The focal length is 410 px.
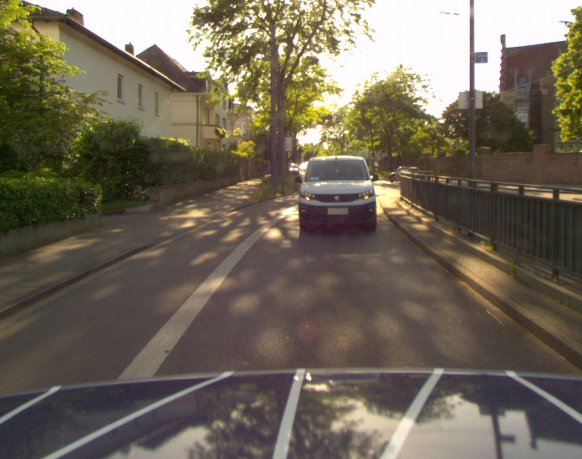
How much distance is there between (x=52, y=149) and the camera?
13.4 meters

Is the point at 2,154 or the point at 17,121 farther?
the point at 2,154

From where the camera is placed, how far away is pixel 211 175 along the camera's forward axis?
20.5m

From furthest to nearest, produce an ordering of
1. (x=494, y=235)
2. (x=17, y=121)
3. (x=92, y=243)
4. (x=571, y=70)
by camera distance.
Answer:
(x=571, y=70) → (x=17, y=121) → (x=92, y=243) → (x=494, y=235)

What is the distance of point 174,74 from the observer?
37.7m

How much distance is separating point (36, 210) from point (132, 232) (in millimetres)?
2872

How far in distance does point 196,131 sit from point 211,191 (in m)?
19.0

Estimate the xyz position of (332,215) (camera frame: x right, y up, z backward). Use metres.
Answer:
(0.94, 0.35, -9.20)

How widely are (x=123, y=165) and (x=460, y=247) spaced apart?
10814mm

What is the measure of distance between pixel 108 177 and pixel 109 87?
8.64 m

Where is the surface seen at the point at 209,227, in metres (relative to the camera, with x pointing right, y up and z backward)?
(-2.19, 0.10, -11.23)

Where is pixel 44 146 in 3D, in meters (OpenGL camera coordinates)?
(-8.10, 2.79, -13.41)

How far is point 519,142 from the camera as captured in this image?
39.7m

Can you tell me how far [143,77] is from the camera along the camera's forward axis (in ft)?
77.3

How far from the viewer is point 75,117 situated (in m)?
14.4

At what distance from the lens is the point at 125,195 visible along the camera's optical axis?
14025mm

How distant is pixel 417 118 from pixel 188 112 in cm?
2327

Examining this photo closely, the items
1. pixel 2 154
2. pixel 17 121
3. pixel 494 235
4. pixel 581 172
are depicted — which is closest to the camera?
pixel 494 235

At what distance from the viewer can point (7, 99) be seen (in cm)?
1332

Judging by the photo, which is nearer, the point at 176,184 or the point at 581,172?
the point at 176,184

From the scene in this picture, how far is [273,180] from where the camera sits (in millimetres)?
23662

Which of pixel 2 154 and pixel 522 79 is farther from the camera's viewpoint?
pixel 522 79

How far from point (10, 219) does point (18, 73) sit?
9.86 metres
